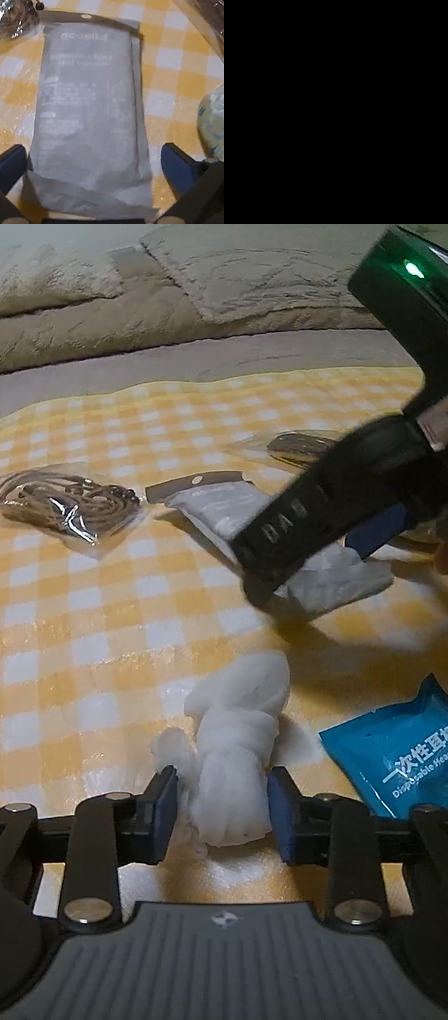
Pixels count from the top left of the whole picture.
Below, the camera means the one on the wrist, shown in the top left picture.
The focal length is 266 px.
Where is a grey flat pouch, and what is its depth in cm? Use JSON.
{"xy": [90, 106], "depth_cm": 16.2}
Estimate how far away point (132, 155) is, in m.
0.15
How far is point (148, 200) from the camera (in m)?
0.14
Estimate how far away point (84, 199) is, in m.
0.14
